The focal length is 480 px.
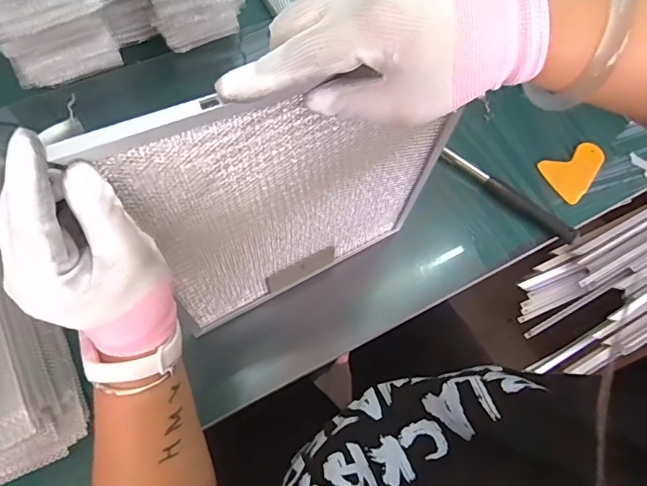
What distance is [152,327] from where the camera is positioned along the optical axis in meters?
0.299

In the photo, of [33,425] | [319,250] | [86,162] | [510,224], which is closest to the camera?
[86,162]

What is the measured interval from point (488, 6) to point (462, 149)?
840 mm

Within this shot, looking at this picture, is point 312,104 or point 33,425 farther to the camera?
point 33,425

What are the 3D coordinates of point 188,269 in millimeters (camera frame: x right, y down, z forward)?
(-118, 23, 415)

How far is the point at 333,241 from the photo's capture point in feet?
1.764

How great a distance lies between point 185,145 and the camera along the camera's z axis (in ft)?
0.898

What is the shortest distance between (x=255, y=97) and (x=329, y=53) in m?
0.046

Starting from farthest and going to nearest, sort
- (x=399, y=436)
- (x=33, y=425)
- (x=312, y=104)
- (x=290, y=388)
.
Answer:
(x=290, y=388), (x=33, y=425), (x=399, y=436), (x=312, y=104)

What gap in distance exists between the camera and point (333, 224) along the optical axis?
19.78 inches

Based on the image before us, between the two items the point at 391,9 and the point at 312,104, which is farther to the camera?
the point at 312,104

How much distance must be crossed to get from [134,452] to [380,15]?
0.313 m

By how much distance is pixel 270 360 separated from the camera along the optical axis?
755 millimetres

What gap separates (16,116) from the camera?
3.066ft

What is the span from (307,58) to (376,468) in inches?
9.91

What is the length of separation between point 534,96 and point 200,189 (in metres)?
0.216

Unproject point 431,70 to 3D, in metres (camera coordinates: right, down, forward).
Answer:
(0.053, -0.085, 0.233)

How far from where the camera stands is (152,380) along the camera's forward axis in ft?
1.045

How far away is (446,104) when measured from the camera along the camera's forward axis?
25.2cm

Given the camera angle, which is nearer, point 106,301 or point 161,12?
point 106,301

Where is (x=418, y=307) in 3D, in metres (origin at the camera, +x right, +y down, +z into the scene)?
(0.142, 0.097, 0.713)

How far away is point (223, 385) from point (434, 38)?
0.650m

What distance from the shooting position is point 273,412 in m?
0.745
